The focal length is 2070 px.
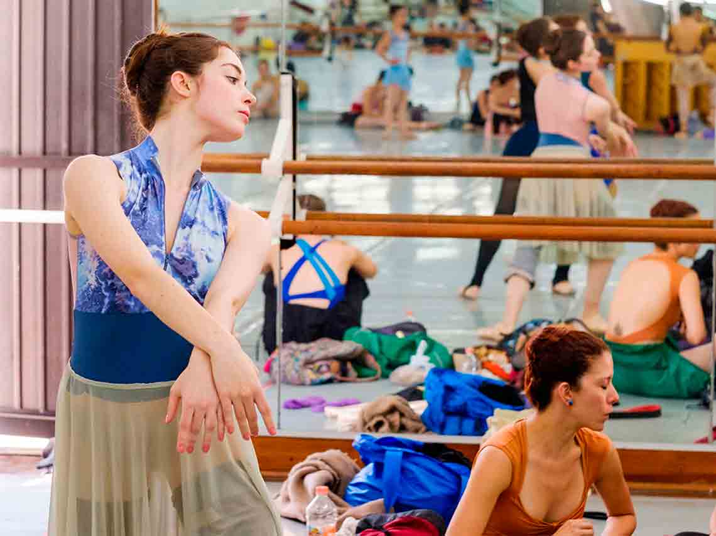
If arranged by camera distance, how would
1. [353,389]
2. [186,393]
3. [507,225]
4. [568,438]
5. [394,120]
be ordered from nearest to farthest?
[186,393]
[568,438]
[507,225]
[353,389]
[394,120]

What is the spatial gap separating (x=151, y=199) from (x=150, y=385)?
28 cm

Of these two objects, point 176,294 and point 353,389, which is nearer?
point 176,294

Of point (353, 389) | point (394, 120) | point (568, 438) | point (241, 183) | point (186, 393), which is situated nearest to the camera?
point (186, 393)

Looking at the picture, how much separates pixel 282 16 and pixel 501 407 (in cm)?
158

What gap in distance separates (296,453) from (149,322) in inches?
159

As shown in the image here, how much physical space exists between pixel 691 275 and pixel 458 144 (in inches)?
598

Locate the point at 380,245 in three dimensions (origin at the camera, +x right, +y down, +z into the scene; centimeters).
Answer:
(16, -16, 1517)

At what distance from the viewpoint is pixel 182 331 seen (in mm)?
2904

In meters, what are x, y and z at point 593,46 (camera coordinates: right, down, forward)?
(1.18, -1.11, 10.37)

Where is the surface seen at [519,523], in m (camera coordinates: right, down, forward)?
(0.34, 0.53, 4.30)

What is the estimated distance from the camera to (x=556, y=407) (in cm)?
428

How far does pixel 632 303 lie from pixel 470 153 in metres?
13.5

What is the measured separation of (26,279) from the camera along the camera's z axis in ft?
24.5

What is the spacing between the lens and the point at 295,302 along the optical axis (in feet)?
30.4

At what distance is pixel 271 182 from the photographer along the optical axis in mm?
19928

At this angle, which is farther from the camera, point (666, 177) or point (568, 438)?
point (666, 177)

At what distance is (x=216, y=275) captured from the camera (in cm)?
311

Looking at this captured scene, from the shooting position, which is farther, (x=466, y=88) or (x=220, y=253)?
(x=466, y=88)

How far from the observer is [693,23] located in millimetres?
25381

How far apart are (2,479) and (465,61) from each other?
21.3 m

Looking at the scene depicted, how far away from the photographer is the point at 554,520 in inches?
173

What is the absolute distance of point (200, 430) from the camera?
293 cm
